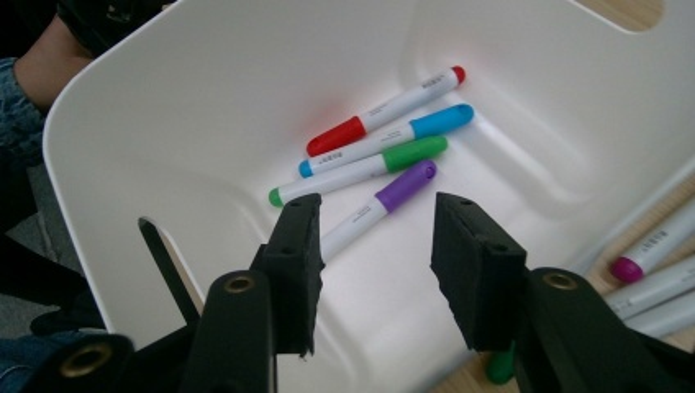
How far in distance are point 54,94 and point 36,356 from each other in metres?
0.205

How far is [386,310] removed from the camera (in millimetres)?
231

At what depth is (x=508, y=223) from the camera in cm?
23.8

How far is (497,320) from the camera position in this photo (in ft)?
0.237

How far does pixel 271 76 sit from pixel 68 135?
0.110 m

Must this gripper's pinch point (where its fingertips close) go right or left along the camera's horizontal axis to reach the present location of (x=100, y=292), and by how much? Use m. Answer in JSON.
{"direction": "left", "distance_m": 0.092}

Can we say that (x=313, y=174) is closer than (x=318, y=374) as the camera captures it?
No

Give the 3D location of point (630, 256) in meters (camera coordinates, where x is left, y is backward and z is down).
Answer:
(-0.170, -0.212, 0.036)

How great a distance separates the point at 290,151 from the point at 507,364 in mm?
197

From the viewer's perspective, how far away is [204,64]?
0.608 ft

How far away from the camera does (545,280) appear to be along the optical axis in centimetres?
6.8

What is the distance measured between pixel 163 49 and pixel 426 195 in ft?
0.593

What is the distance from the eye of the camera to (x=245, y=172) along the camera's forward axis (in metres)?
0.258

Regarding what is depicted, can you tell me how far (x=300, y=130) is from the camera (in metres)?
0.263

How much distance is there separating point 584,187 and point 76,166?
0.290 metres

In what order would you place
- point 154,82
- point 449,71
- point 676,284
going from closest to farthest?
point 154,82
point 676,284
point 449,71

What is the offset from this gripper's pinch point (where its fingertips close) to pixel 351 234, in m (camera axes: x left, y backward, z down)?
(0.006, -0.132, 0.020)

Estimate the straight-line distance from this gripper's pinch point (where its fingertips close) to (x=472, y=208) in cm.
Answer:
3.3

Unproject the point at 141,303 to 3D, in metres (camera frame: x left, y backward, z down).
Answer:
(0.077, -0.133, 0.041)

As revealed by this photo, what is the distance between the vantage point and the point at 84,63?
27.2 cm

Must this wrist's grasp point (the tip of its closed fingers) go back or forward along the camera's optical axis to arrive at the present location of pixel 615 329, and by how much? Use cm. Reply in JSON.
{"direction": "back", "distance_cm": 5.6}

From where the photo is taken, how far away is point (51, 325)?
0.360m

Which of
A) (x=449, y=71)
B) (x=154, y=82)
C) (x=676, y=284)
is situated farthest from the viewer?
(x=449, y=71)

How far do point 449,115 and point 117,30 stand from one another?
0.255m

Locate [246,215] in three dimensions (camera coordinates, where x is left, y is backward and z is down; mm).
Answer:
(73, -258, 14)

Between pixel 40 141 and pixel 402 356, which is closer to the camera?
pixel 402 356

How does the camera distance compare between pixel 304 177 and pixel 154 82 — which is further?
pixel 304 177
